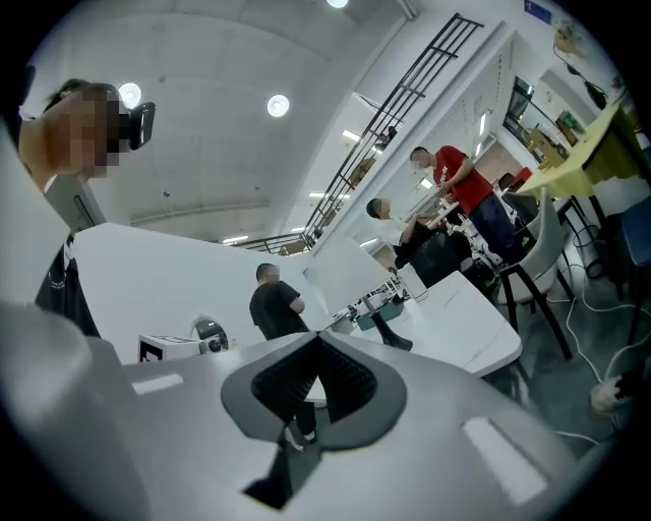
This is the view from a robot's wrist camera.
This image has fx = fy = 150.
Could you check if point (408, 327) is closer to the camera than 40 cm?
nope
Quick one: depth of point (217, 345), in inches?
6.2 in
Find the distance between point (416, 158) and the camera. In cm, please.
120.2 cm
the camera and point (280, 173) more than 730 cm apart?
nope
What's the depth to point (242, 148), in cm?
366.2 cm
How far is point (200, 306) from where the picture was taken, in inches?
62.0 in
